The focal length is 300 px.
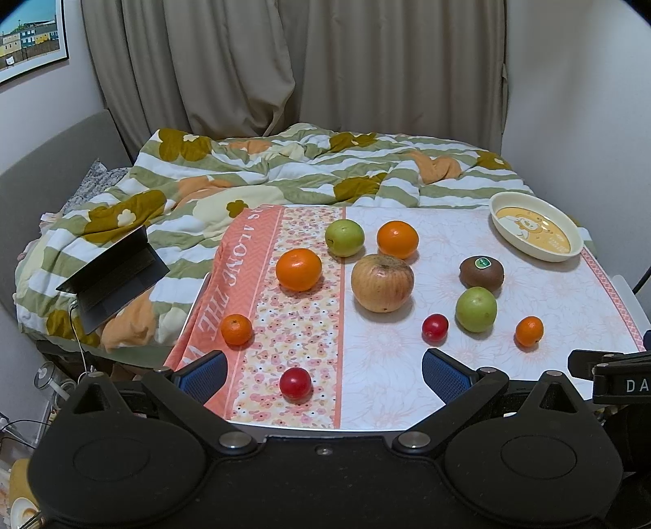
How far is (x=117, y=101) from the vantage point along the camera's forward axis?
113.3 centimetres

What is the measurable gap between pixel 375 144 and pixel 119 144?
4.556 feet

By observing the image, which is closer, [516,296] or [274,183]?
[516,296]

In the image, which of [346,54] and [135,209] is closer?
[135,209]

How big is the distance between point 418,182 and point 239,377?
878mm

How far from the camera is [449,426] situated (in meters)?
0.066

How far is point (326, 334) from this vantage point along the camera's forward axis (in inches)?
13.47

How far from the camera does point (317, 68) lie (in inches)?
47.21

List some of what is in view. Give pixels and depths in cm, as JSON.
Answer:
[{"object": "kiwi", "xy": [481, 274], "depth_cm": 35.3}, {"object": "small red fruit", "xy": [296, 383], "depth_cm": 27.6}, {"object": "bigger green fruit", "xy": [476, 309], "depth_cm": 30.6}, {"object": "small orange", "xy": [237, 330], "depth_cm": 32.2}, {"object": "big apple", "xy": [382, 283], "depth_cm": 31.9}, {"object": "floral tablecloth", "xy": [390, 391], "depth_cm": 28.7}]

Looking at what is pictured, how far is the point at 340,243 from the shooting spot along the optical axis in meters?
0.409

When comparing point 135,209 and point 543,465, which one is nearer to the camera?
point 543,465

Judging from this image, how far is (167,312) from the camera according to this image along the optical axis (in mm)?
656

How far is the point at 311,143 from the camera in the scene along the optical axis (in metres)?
1.201

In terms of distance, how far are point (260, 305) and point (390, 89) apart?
141.4 cm

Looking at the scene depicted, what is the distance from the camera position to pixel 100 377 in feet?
0.258

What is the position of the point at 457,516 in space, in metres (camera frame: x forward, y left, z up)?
(0.037, -0.023, -0.040)

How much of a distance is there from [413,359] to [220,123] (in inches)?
57.93

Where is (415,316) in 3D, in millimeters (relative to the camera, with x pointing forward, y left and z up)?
(354, -108, -39)
